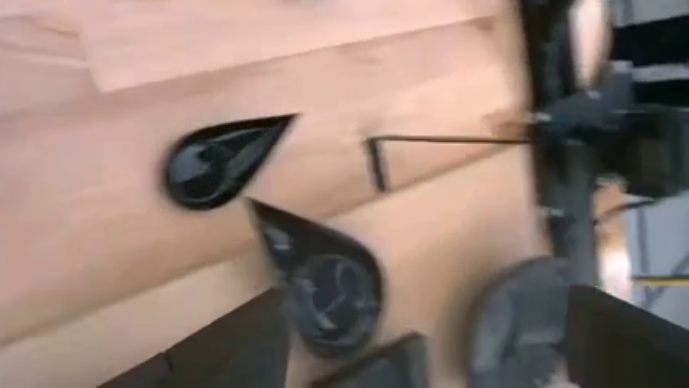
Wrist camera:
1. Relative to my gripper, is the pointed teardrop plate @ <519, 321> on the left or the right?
right
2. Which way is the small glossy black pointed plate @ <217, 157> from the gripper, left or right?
left
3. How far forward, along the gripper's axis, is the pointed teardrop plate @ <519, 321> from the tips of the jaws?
approximately 15 cm
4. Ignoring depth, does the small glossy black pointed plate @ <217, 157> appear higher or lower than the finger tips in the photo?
higher
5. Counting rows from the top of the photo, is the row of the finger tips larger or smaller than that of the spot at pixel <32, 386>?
smaller
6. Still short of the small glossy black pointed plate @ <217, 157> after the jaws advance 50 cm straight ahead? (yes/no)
no
